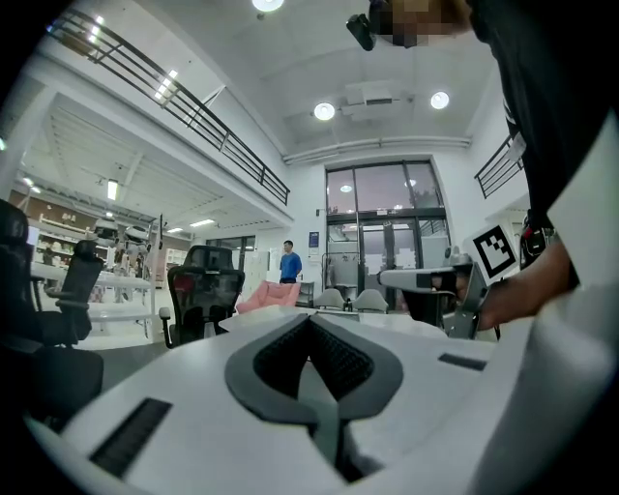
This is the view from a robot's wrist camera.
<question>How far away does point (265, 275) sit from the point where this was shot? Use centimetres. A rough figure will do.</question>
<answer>412 cm</answer>
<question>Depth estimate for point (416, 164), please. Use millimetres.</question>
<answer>3942 mm</answer>
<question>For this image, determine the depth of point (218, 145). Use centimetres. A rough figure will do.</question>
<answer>218 cm</answer>
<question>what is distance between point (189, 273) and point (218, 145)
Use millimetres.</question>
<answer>2670 mm</answer>
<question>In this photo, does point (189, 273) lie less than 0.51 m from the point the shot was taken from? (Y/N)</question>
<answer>N</answer>
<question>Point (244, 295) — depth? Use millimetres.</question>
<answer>4236 mm</answer>
